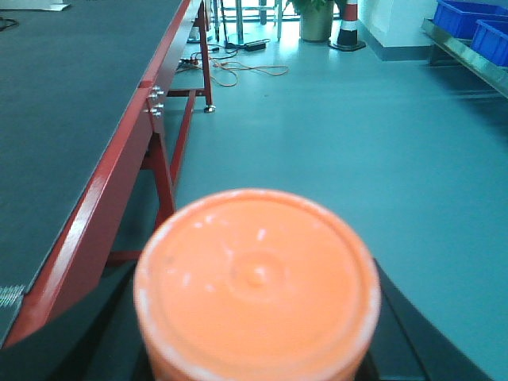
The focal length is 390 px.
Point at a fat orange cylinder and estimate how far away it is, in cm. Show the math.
Position in the image: (257, 279)
Edges: (134, 284), (379, 284)
Size in pixels = 379 − 134 = 245 px
True size ≈ 5.3 cm
Depth = focal length × true size / size in pixels = 390 × 5.3 / 245 = 8.4 cm
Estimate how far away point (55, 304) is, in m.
0.47
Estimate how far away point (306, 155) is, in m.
2.11
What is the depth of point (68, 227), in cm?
55.2
